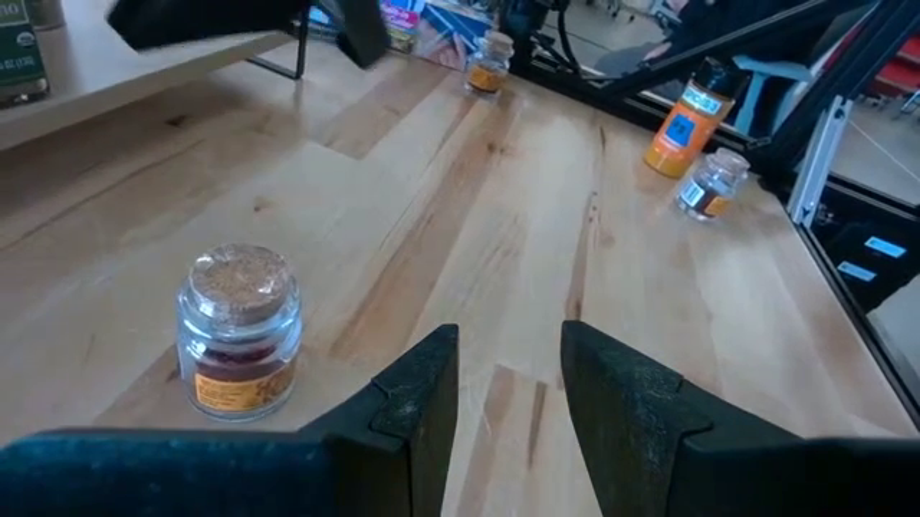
With the wooden board seen at (470, 213) and the jar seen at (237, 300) compared, the object at the smaller distance from the fingertips is the jar.
Left/right direction to push the wooden board seen at (470, 213) to the black lid: right.
The way the black lid must go, vertically in the frame, to land at the jar is down.
the jar is the destination; in depth from the camera, the black lid goes closer
